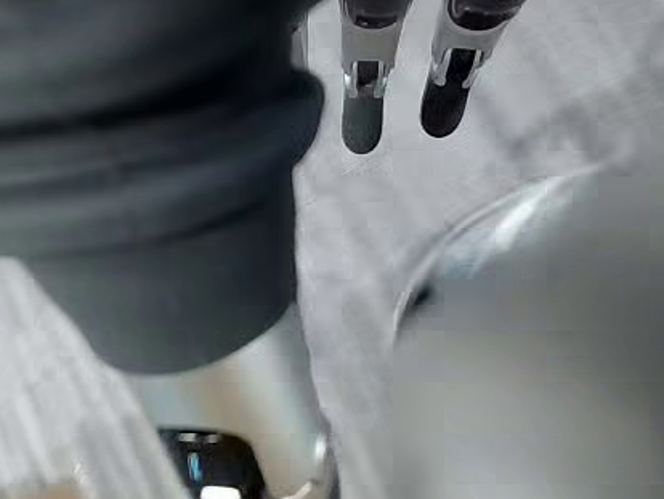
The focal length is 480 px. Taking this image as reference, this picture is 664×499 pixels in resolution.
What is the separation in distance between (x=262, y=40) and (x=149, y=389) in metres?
0.053

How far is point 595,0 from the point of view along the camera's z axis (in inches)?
17.57

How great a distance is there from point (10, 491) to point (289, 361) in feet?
3.365

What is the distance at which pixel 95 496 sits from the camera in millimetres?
768

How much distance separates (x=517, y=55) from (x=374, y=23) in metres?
0.436

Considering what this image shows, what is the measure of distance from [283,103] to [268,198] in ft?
0.042

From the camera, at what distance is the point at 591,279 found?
186mm

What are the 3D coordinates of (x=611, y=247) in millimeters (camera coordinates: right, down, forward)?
(107, -1, 187)

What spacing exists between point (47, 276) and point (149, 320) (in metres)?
0.015

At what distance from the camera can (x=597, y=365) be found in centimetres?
17.3

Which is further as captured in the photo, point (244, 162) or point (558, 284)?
point (558, 284)

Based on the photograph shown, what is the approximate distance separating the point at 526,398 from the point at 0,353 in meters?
0.939

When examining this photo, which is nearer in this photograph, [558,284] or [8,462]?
[558,284]

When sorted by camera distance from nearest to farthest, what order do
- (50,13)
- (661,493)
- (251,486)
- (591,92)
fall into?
(50,13) < (251,486) < (661,493) < (591,92)

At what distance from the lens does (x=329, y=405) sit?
59.2 centimetres

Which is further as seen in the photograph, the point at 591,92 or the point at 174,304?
the point at 591,92

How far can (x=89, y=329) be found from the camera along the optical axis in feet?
0.234

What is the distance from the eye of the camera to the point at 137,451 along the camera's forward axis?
72.8cm

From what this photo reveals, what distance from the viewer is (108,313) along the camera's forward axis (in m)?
0.065

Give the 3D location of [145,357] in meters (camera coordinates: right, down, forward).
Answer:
(-0.027, 0.015, 0.070)

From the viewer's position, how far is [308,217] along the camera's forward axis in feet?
1.916

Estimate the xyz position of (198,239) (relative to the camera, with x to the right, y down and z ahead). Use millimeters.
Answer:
(-17, -1, 62)

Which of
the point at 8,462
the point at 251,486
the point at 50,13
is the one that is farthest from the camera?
the point at 8,462
